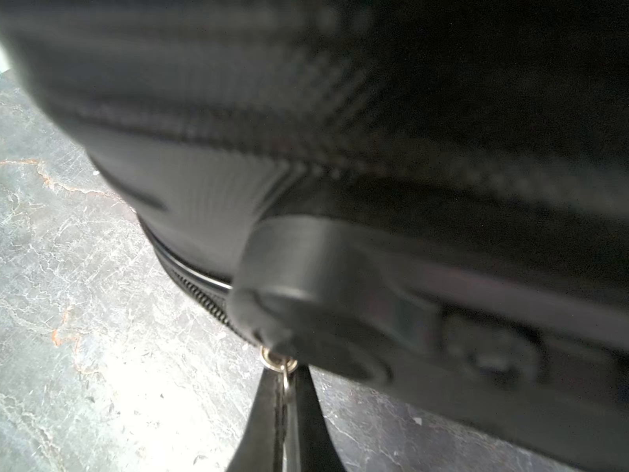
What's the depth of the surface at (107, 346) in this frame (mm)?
Roughly 182mm from the viewpoint.
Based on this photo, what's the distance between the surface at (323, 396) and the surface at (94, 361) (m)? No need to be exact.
approx 0.17m
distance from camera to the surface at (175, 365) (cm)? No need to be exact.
Its depth is about 18cm.
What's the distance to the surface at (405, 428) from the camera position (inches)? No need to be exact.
6in.
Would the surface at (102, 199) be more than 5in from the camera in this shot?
Yep.
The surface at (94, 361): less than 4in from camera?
Nope.
